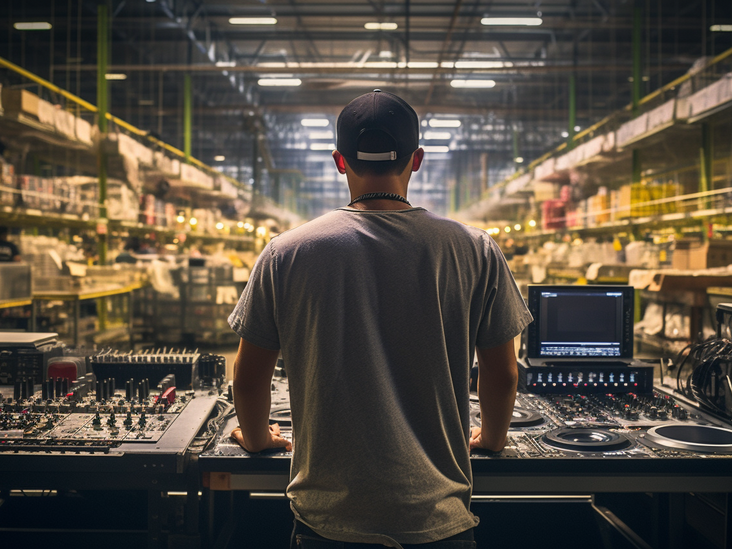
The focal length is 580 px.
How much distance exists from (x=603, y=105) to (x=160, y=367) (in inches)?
723

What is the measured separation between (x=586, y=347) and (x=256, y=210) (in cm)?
1505

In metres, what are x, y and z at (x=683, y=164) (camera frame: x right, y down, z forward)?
(6.08, -2.12, 11.07)

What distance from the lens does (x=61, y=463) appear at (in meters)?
1.85

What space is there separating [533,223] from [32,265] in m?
9.86

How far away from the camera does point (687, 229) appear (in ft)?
32.7

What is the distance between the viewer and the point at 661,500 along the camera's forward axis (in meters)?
2.49

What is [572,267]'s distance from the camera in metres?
9.13

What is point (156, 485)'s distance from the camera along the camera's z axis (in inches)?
72.4

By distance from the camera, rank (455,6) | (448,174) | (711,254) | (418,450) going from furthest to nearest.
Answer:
1. (448,174)
2. (455,6)
3. (711,254)
4. (418,450)

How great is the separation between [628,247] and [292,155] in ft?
70.0

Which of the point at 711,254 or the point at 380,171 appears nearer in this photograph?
the point at 380,171

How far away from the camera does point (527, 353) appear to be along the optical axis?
2.68m

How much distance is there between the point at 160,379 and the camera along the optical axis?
2682mm

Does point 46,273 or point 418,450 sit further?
point 46,273

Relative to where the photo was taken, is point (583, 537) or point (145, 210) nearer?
point (583, 537)

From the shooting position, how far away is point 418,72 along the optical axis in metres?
10.4

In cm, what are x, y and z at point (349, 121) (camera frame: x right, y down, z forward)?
(-3, -32, 121)

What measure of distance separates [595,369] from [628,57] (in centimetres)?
1411

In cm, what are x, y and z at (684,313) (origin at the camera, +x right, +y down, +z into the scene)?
(361, 44, 654)

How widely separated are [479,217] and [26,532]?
19.1m

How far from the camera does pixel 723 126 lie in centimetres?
792

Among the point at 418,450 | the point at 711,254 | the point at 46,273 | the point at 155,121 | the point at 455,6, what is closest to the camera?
the point at 418,450
